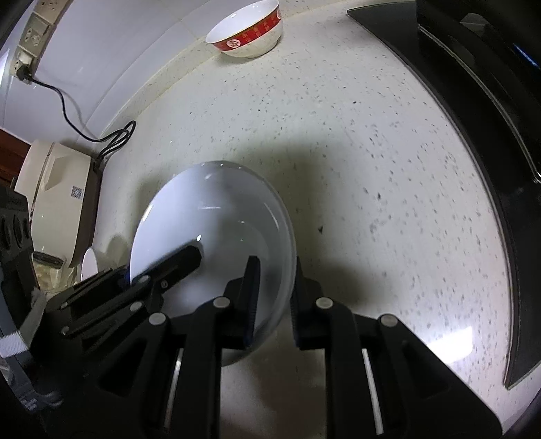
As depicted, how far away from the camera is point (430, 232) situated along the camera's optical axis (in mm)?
105

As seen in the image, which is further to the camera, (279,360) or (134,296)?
(279,360)

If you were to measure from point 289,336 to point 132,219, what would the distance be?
0.786 ft

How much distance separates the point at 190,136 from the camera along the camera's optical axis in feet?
0.73

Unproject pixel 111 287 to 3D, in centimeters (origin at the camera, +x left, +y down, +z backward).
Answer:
(11.8, 5.1, -11.9)

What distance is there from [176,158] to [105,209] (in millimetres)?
209

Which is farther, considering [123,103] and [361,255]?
[123,103]

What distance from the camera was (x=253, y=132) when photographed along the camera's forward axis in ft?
0.60

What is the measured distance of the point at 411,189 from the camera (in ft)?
0.38

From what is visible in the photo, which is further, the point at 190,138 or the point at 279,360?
the point at 190,138

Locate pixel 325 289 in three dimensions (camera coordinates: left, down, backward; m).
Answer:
(-0.035, 0.045, -0.127)

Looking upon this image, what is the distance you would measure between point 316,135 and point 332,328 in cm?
13.8

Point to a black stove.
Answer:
[478, 114]

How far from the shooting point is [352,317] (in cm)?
6.8

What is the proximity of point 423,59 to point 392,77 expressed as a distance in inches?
1.75

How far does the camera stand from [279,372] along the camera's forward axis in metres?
0.13

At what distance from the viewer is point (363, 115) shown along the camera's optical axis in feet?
0.46

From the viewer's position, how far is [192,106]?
245 millimetres
